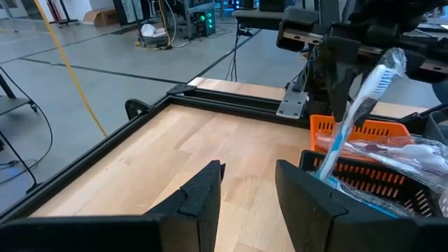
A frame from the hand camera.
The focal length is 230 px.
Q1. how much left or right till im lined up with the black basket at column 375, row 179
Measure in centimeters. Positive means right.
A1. 19.5

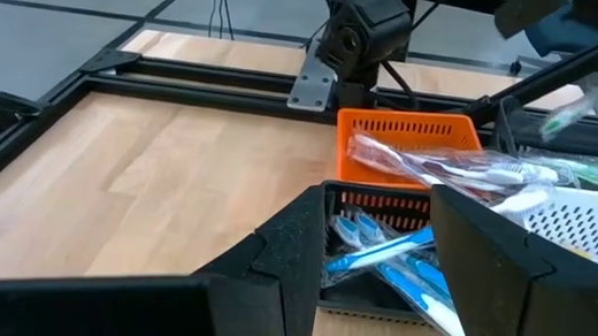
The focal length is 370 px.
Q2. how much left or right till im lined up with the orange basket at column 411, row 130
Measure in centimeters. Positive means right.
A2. 7.0

